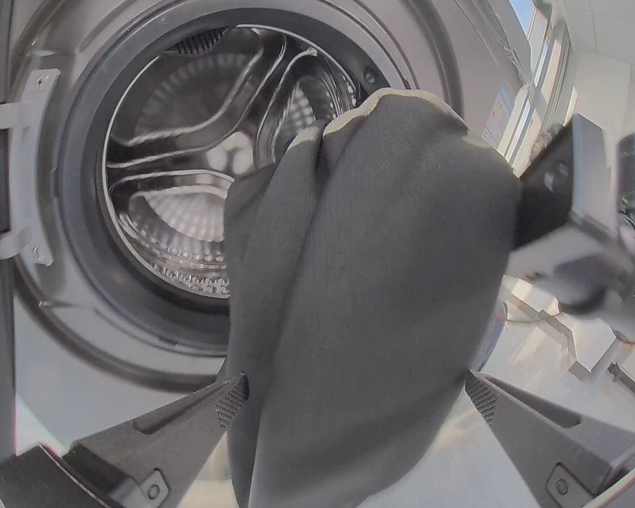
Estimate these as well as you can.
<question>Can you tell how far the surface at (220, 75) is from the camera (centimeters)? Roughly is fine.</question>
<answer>approximately 33 centimeters</answer>
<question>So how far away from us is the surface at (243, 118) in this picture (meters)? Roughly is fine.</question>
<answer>approximately 0.37 meters</answer>
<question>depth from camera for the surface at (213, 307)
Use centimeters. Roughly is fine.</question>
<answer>approximately 27 centimeters</answer>
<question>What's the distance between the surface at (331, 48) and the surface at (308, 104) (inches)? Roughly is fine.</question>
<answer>approximately 12 inches</answer>
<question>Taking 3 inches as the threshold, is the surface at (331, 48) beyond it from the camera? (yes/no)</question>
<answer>yes</answer>
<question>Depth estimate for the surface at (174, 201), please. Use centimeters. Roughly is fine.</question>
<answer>approximately 40 centimeters</answer>
